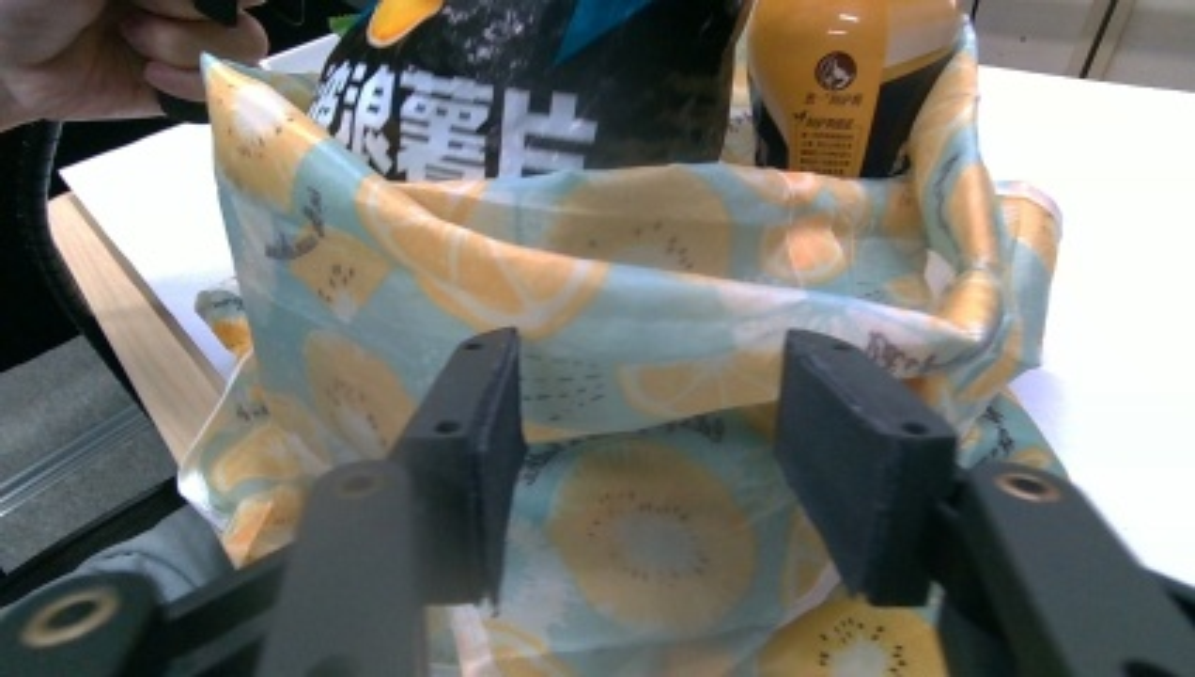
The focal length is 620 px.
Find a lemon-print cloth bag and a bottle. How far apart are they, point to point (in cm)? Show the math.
Lemon-print cloth bag: pixel (686, 500), depth ≈ 13.0 cm
Bottle: pixel (849, 57), depth ≈ 17.0 cm
Difference across the image ≈ 12.4 cm
Depth difference = 17.0 − 13.0 = 4.0 cm
Straight-line distance = √(difference across the image² + depth difference²) = √(12.4² + 4.0²) = 13.0 cm
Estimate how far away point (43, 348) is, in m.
1.382
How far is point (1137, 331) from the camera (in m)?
0.237
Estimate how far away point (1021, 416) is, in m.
0.174
